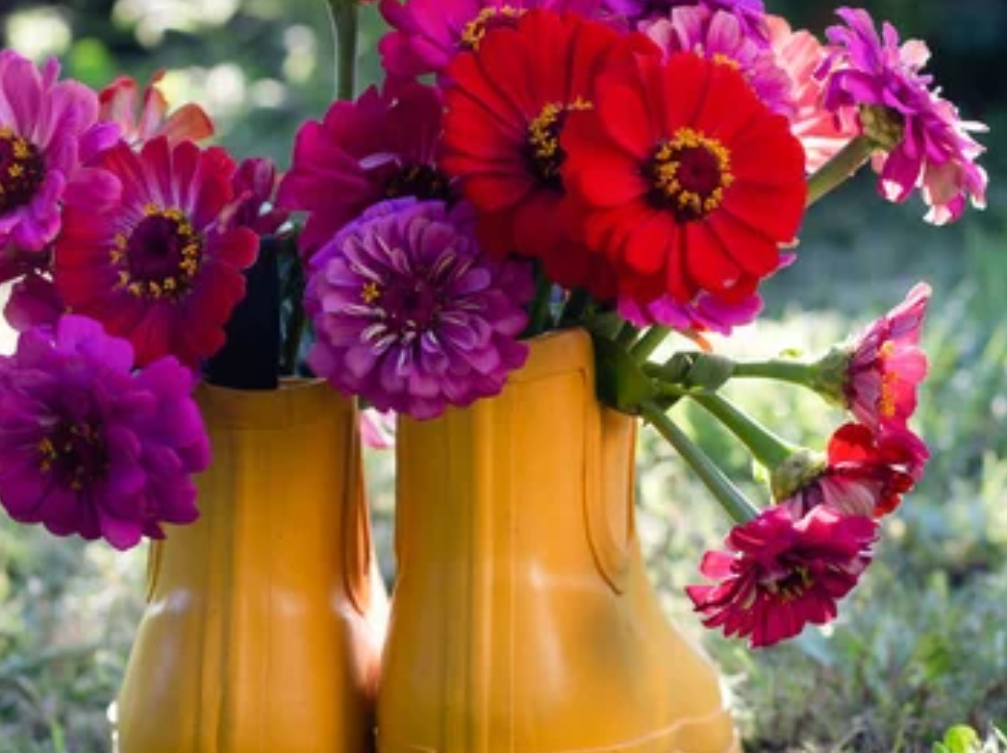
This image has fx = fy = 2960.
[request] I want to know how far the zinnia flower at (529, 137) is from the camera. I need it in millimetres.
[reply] I'd estimate 836 millimetres.
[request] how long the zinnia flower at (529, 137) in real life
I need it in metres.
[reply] That's around 0.068 metres.
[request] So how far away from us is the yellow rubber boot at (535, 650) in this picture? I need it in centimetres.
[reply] I'd estimate 87.4 centimetres.
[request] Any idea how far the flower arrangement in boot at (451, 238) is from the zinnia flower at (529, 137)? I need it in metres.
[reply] ~0.036 metres
